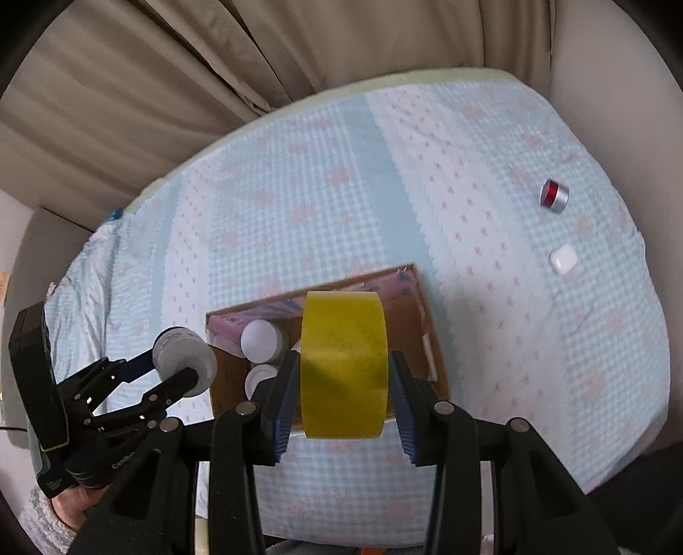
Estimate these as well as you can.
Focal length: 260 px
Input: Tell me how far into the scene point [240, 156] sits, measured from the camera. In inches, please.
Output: Roughly 22.9 in
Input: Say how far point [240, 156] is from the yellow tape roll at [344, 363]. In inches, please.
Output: Roughly 26.0 in
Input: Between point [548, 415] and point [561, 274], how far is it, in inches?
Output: Roughly 8.8 in
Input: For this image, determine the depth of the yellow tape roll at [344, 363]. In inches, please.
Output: Roughly 4.4 in
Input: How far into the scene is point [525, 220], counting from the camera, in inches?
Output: Roughly 14.0 in
